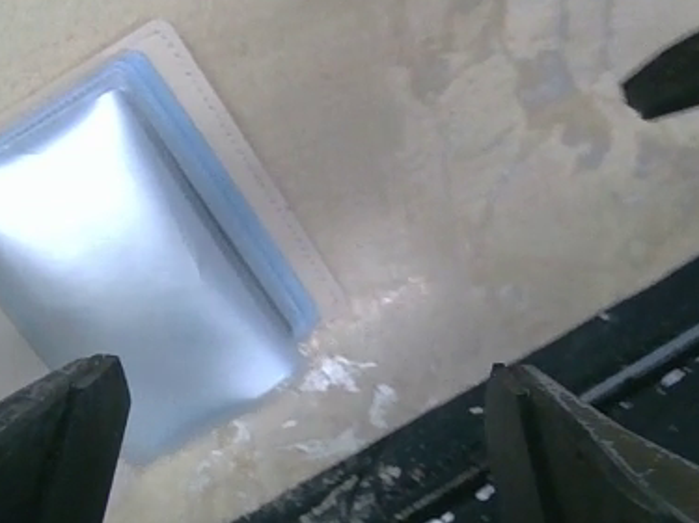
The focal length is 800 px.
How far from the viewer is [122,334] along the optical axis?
0.738 feet

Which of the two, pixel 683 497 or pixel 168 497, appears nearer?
pixel 683 497

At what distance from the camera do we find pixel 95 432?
0.133m

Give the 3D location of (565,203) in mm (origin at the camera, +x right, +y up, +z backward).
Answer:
(78, 21, -289)

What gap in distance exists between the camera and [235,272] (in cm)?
23.2

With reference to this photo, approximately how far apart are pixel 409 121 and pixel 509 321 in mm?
80

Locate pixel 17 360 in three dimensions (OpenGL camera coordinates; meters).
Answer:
(-0.093, -0.028, -0.224)

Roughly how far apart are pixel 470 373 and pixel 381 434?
1.51 inches

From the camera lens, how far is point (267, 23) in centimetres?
24.1

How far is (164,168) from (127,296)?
3.7cm

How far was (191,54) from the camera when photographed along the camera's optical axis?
0.767ft

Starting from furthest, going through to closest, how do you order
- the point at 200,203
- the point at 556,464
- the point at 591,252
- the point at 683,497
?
1. the point at 591,252
2. the point at 200,203
3. the point at 556,464
4. the point at 683,497

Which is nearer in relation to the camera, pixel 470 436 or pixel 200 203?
pixel 200 203

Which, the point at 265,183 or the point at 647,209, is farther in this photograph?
the point at 647,209

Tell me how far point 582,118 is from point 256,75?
0.121 m

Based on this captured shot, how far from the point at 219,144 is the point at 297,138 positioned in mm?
25

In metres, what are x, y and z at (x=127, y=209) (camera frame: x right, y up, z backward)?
(-0.059, 0.014, -0.213)

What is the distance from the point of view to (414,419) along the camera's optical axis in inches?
10.81

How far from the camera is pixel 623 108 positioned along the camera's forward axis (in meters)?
0.294

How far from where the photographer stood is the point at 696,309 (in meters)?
0.319

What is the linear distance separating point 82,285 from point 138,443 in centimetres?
5.1

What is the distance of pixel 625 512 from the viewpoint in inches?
3.23

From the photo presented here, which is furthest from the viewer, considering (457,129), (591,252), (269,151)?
(591,252)
